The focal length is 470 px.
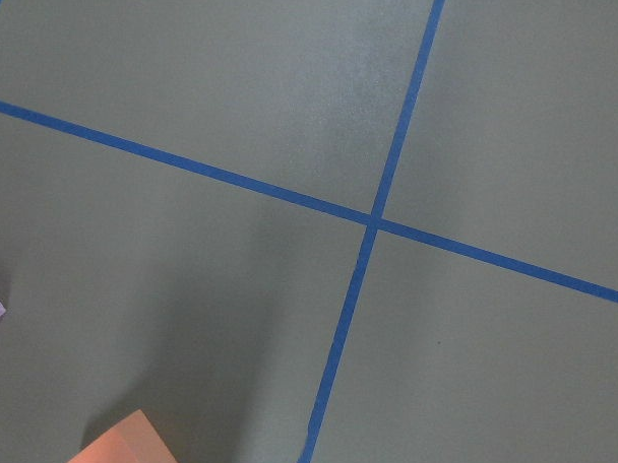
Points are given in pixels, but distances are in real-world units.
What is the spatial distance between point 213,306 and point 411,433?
0.635 ft

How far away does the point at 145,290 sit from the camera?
0.396m

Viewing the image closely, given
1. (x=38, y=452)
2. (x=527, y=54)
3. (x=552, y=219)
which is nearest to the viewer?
(x=38, y=452)

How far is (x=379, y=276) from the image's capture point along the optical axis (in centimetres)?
40.6

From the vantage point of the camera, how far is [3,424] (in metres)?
0.373

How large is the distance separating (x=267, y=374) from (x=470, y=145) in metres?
0.271

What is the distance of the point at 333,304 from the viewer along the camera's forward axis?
40.0 cm

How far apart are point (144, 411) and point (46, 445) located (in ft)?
0.266

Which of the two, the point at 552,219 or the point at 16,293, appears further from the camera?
the point at 552,219

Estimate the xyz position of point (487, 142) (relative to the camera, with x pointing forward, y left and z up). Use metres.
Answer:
(0.431, -0.163, 0.082)

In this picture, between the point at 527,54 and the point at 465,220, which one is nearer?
the point at 465,220

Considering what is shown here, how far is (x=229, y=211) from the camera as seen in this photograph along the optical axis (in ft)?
1.347

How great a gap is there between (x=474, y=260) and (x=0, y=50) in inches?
18.54

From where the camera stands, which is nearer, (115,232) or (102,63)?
(115,232)

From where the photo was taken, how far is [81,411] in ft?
1.236

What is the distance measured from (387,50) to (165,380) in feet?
1.168

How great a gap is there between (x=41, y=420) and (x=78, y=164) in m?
0.215

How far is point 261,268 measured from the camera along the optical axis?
0.403 m

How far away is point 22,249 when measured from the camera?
398 millimetres

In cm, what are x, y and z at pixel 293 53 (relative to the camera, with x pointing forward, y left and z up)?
(43.9, 1.5, 16.7)

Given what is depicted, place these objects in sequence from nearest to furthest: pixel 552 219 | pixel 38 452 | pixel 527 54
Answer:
pixel 38 452
pixel 552 219
pixel 527 54

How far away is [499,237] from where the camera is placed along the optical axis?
41.6 centimetres

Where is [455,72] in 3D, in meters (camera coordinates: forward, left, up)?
(0.442, -0.138, 0.150)
